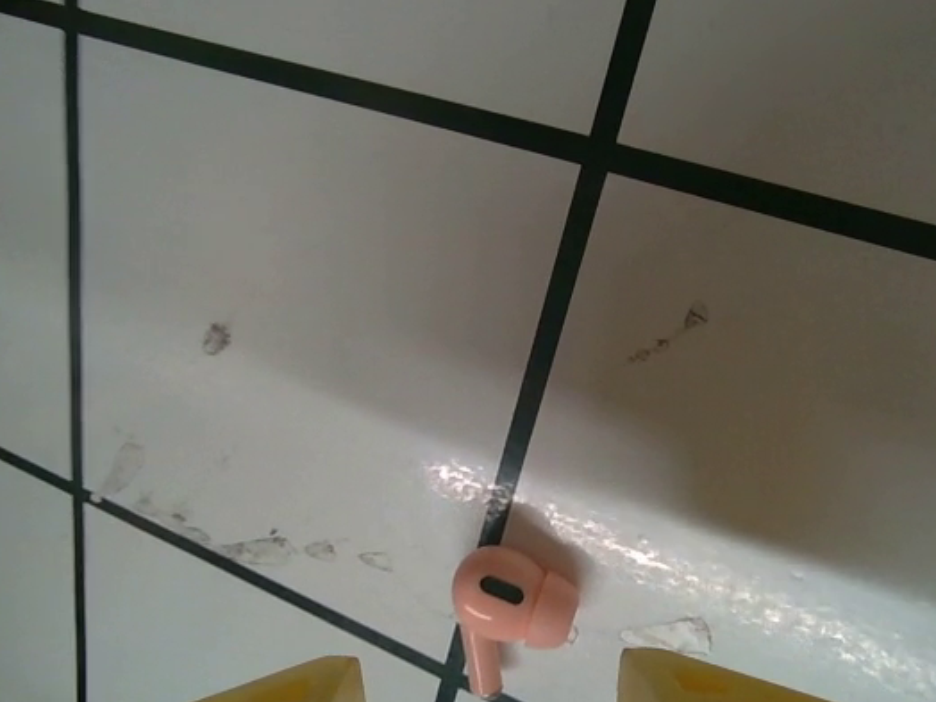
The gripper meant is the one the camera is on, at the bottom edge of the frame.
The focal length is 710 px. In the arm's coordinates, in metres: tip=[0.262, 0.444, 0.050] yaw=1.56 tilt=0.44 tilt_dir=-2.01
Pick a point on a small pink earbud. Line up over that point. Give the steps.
Small pink earbud: pixel (506, 599)
Spot straight below the gripper: (554, 586)
Gap right in the picture ~ -0.007 m
Gap up in the picture ~ -0.002 m
Picture right, in the arm's axes = (cos(yaw), sin(yaw)) = (cos(1.56), sin(1.56)) = (0.011, 1.000)
Picture up, in the arm's axes = (-sin(yaw), cos(yaw)) = (-1.000, 0.011)
Move = gap right * picture right + gap up * picture up = -0.007 * (0.011, 1.000) + (-0.002) * (-1.000, 0.011) = (0.002, -0.007) m
Target = tip + move = (0.262, 0.444) + (0.002, -0.007) = (0.264, 0.437) m
Distance to move = sqrt(0.002**2 + (-0.007)**2) = 0.007 m
Lined up before the move (within 0.02 m)? 0.007 < 0.02, so yes
